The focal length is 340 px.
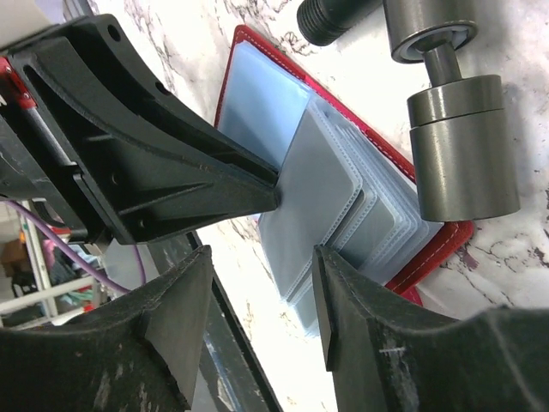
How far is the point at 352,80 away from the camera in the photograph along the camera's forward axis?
0.479 ft

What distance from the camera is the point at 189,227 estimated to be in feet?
0.59

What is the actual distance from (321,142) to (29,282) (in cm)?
240.8

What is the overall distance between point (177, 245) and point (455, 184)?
0.32 m

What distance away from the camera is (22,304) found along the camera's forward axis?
1743 mm

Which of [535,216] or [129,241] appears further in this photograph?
[129,241]

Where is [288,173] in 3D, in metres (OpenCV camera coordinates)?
(0.006, -0.018, 0.173)

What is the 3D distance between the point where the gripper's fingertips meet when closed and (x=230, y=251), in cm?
12.9

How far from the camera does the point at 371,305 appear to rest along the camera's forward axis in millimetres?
80

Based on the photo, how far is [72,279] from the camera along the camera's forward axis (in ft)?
6.14

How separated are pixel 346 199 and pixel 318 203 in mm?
19

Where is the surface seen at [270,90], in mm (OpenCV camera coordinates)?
(-3, -61, 173)

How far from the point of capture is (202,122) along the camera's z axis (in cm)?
18.1

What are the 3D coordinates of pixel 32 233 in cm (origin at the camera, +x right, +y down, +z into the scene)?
(-142.9, 14.3, 193.7)

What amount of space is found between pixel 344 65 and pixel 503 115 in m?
0.07

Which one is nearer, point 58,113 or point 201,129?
point 58,113

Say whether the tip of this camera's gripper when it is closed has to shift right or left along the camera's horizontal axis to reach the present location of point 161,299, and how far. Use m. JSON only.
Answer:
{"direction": "left", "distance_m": 0.024}

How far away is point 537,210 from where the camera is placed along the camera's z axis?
0.341 ft

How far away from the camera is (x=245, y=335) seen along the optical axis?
29.5 cm

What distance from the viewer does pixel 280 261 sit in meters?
0.19

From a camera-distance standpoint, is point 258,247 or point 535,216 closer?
point 535,216

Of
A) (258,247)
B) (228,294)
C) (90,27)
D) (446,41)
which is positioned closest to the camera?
(446,41)

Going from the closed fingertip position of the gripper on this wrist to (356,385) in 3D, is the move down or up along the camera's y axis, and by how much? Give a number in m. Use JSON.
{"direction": "down", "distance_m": 0.019}

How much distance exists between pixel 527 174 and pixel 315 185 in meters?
0.08

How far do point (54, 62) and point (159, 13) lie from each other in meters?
0.19

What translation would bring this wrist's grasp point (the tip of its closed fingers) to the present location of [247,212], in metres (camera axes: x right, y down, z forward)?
(-0.010, -0.017, 0.030)

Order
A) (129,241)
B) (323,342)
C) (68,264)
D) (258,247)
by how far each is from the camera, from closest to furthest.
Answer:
1. (323,342)
2. (129,241)
3. (258,247)
4. (68,264)
